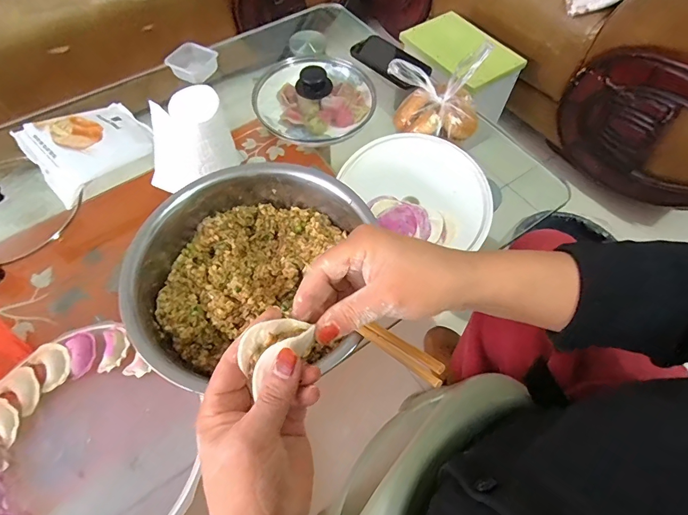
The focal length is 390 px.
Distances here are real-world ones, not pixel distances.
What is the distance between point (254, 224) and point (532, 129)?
1.01 m

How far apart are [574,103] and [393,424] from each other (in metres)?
0.91

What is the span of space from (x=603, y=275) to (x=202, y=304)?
40.5cm

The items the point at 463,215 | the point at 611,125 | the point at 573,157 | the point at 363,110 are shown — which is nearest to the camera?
the point at 463,215

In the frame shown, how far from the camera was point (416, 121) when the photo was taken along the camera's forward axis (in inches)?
23.83

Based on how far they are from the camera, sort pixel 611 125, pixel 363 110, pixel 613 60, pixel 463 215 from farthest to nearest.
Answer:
pixel 611 125
pixel 613 60
pixel 363 110
pixel 463 215

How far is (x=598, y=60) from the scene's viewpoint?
35.23 inches

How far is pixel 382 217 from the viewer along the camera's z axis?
0.55m

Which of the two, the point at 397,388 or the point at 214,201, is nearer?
the point at 214,201

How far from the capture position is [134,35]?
106.0cm

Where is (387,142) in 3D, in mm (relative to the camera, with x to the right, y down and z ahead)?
(65, -171, 580)

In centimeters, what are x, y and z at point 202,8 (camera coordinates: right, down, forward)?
(-39.7, -70.0, 109.0)

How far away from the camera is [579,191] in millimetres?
1133

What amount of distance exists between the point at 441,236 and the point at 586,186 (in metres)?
0.83

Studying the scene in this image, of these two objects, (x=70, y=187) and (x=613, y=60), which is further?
(x=613, y=60)

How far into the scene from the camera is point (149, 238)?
448 millimetres

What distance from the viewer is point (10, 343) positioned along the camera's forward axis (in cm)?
47.7

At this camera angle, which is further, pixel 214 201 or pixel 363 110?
pixel 363 110

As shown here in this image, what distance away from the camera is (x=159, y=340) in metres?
0.42

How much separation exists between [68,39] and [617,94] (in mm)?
1362

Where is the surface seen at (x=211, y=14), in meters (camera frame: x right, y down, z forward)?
(-0.379, -0.698, 1.113)

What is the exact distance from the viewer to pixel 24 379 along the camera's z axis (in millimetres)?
448

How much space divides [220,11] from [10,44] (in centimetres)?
52.2
